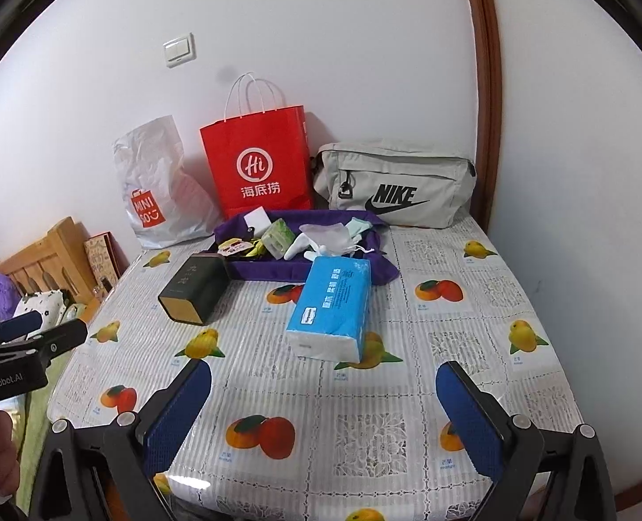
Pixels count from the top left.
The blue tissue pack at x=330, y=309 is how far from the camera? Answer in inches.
13

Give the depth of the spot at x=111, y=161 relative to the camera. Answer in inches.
26

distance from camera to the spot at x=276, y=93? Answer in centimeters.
60

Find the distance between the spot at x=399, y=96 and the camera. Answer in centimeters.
60

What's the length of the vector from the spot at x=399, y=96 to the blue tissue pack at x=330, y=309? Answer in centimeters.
59

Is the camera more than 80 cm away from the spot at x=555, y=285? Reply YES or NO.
NO

